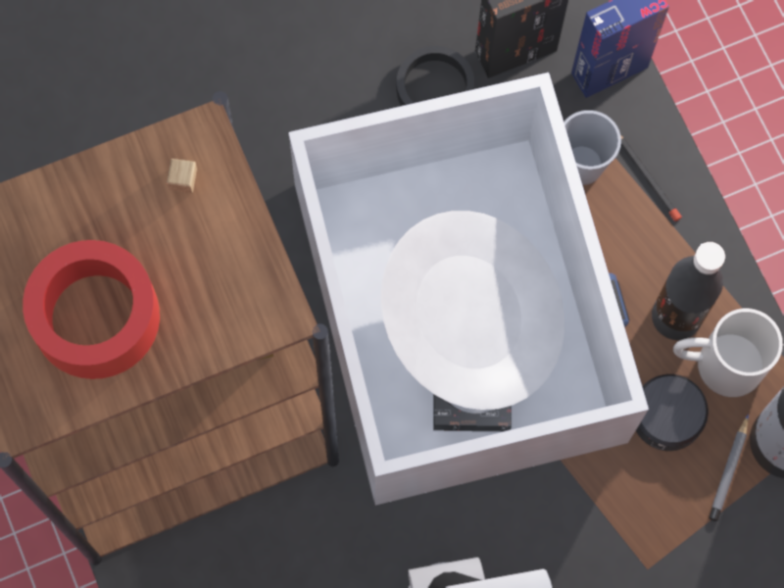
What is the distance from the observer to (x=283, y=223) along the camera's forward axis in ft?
7.387

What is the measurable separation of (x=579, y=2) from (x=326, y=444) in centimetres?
66.8

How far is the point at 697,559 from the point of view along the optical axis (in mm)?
2141

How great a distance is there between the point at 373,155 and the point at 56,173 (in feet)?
1.946

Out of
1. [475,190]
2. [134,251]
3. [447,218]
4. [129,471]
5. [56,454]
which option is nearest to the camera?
[134,251]

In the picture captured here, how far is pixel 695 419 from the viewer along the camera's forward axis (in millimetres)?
2151

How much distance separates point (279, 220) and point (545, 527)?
481 millimetres

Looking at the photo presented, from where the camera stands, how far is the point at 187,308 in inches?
64.67

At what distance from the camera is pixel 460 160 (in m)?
2.273

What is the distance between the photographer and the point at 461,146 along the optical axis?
2243mm

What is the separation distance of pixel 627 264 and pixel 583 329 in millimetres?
99

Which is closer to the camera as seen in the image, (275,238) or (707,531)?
(275,238)

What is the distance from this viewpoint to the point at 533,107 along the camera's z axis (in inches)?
85.81

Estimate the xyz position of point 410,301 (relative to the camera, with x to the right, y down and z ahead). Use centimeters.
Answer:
(2.0, 0.8, 208.6)

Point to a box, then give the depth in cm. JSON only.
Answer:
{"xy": [616, 42], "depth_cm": 217.0}

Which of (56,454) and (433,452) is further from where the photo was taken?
(433,452)

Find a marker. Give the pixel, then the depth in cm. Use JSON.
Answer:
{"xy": [728, 471], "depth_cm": 215.9}

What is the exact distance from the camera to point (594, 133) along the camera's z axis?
2245 mm

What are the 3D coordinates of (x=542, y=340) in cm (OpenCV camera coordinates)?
(17.0, 5.3, 213.8)
